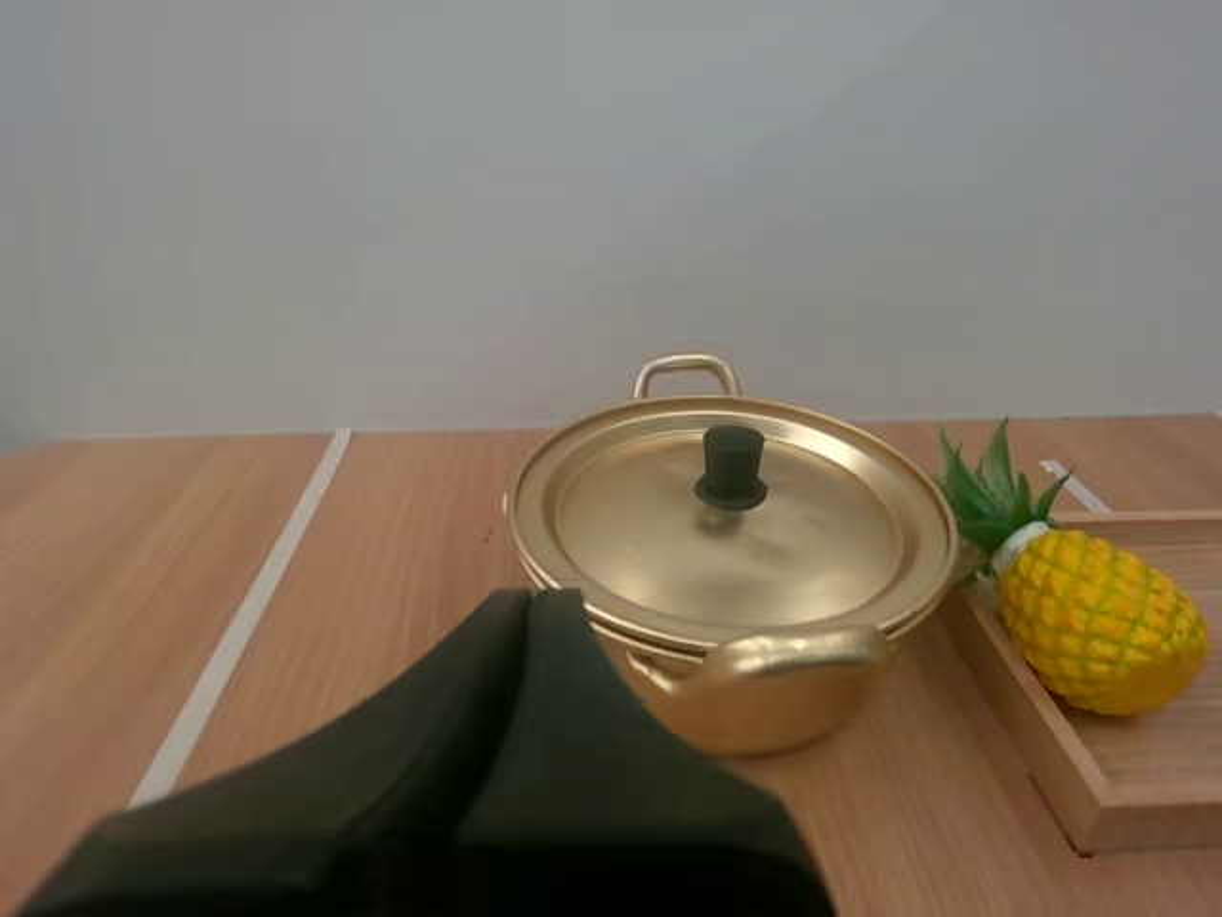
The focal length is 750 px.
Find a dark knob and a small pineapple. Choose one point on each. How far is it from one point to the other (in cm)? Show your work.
Dark knob: at (732, 486), depth: about 28.2 cm
Small pineapple: at (1104, 629), depth: about 25.4 cm
Gap across the image: about 13.4 cm
Depth gap = 28.2 - 25.4 = 2.8 cm
Straight-line distance = sqrt(gap across the image^2 + depth gap^2) = sqrt(13.4^2 + 2.8^2) = 13.7 cm
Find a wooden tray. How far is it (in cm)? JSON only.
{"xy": [1135, 782], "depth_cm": 25.6}
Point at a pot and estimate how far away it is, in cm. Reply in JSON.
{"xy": [753, 549], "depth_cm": 26.5}
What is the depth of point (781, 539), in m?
0.270
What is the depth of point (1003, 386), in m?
0.502
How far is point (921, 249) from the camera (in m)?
0.451
